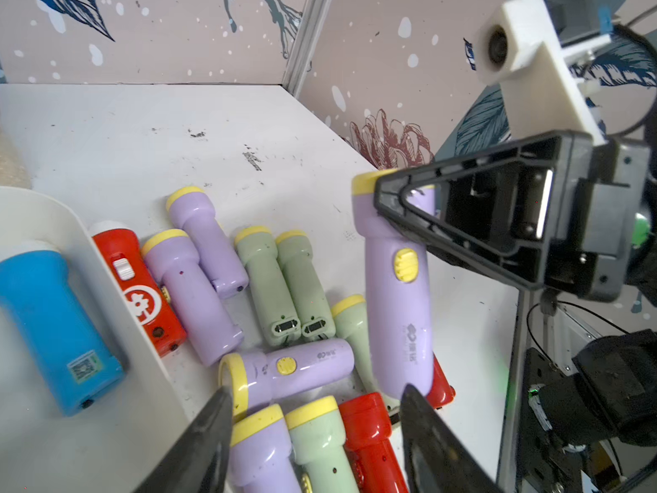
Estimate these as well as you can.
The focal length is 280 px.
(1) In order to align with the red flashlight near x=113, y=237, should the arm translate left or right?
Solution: It's left for the red flashlight near x=113, y=237.
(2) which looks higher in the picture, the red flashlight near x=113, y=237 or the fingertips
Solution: The red flashlight near x=113, y=237 is higher in the picture.
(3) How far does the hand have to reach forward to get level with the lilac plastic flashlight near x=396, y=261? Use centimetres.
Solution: 6.4 cm.
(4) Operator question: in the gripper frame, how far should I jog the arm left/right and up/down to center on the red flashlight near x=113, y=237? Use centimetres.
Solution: It's 17.0 cm left and 2.1 cm down.
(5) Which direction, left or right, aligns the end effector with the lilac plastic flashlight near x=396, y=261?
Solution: The lilac plastic flashlight near x=396, y=261? right.
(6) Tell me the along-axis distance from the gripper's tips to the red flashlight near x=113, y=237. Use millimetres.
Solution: 151 mm or so.
